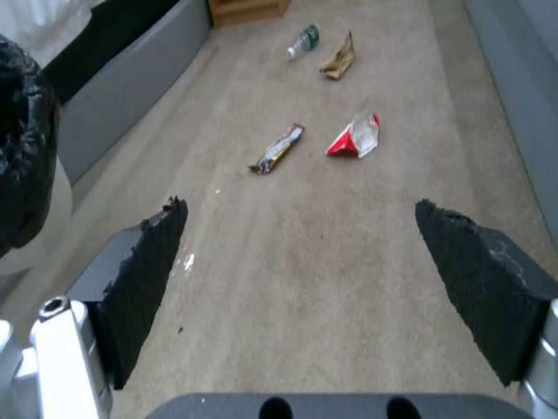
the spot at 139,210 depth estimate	32 inches
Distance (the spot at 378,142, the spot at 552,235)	15 inches
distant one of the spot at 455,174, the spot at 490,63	The spot at 490,63
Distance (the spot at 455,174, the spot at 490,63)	15 inches
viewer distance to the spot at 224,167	33 inches
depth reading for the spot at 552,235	20 inches
